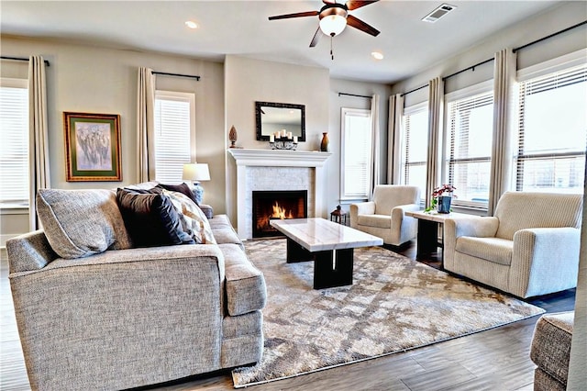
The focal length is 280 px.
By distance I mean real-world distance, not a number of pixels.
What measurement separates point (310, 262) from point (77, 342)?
98.6 inches

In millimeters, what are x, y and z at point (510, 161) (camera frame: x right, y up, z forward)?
(2778, 440, 3605)

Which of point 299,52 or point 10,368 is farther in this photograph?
point 299,52

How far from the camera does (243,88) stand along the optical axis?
4.70 meters

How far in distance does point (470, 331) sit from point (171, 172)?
4.51m

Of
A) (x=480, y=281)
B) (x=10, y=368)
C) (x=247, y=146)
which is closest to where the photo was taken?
(x=10, y=368)

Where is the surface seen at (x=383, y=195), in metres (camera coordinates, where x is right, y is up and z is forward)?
(1.54, -0.01, 4.79)

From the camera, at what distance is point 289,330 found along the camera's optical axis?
192cm

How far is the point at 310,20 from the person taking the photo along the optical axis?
3529mm

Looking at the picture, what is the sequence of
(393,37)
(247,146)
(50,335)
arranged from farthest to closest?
(247,146), (393,37), (50,335)

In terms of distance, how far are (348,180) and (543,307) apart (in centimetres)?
379

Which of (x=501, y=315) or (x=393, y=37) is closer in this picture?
(x=501, y=315)

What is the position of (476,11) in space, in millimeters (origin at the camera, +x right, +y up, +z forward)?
(2140, 2151, 3293)

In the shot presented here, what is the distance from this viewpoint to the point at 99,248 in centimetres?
138

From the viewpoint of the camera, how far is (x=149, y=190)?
6.82 ft

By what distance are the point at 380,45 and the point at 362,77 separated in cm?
139

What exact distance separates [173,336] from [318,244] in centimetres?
135

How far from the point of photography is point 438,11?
3.28 meters

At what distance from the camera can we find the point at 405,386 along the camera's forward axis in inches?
56.2

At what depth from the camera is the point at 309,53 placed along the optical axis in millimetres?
4531

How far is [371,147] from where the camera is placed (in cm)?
579

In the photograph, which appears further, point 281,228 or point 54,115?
point 54,115

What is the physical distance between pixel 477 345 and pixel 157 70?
533cm
